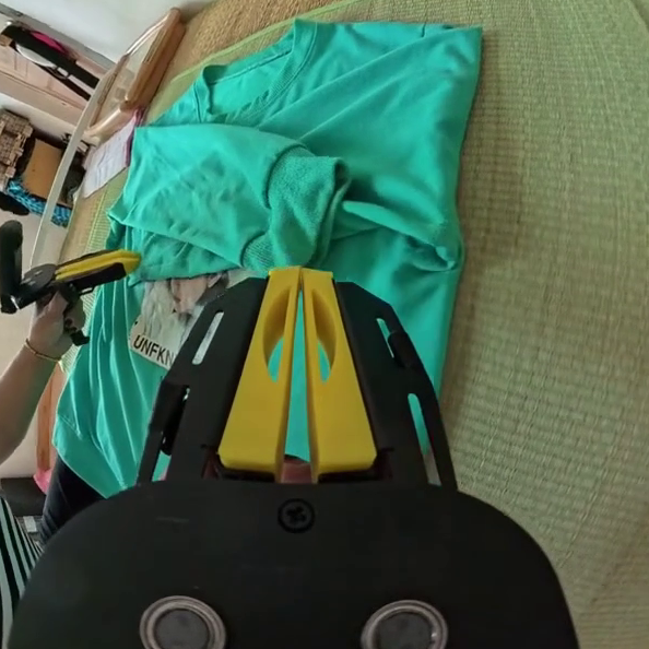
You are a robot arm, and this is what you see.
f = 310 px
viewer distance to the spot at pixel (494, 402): 19.6 centimeters.
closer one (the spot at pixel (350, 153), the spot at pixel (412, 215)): The spot at pixel (412, 215).
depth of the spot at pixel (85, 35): 57.2 centimeters.
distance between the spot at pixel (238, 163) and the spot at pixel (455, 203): 24.5 centimeters.
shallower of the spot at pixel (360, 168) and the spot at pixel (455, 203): The spot at pixel (455, 203).
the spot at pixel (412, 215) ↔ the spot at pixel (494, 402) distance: 14.9 centimeters.
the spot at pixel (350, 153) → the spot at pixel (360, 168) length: 2.3 centimeters.
